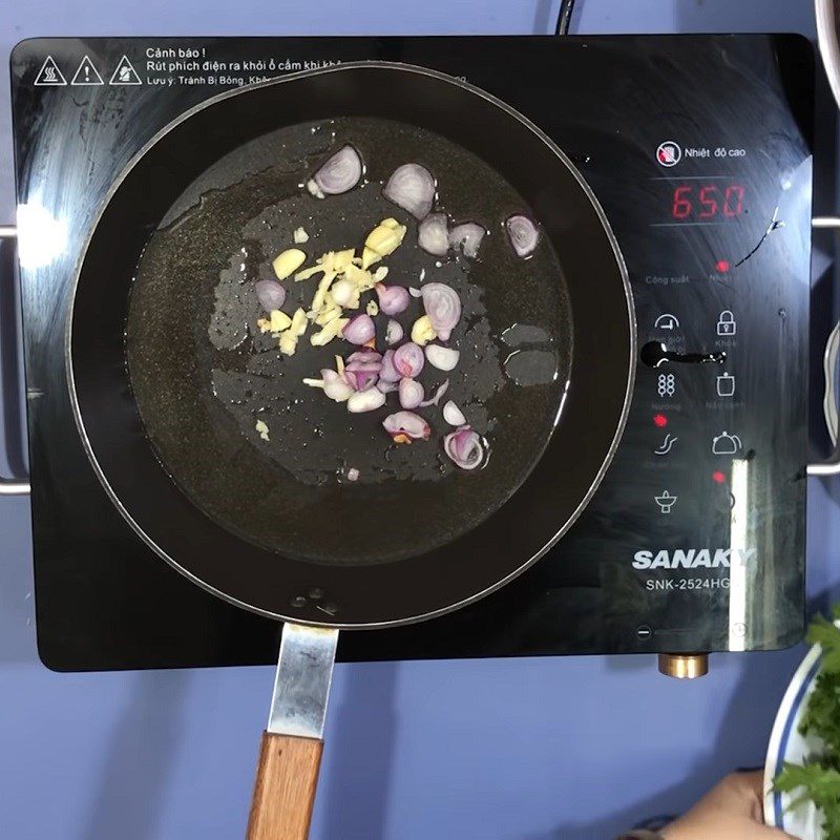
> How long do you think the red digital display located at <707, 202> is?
approximately 33 mm
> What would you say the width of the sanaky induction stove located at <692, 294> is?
approximately 356 mm
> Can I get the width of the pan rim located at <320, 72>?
approximately 245 mm
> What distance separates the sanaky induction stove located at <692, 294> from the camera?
approximately 649 mm
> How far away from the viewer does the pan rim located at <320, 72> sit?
approximately 592 mm
